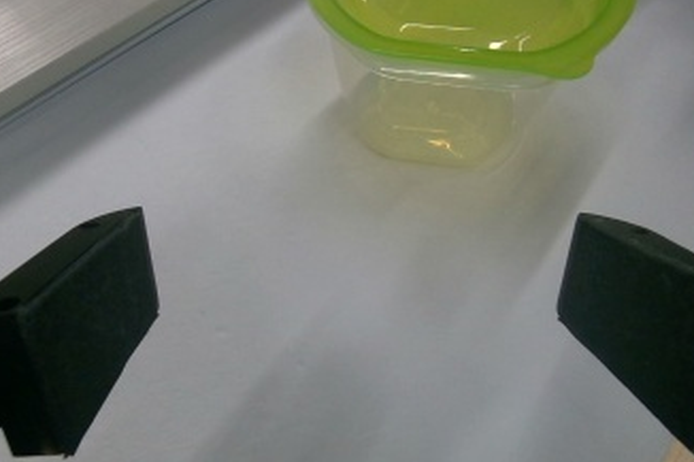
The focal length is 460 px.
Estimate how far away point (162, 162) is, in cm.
19.0
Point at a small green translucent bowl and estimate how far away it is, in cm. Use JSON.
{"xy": [456, 56], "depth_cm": 12.5}
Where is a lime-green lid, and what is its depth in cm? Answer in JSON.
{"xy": [537, 30], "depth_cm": 15.2}
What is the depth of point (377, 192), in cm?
18.0
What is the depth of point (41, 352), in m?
0.065
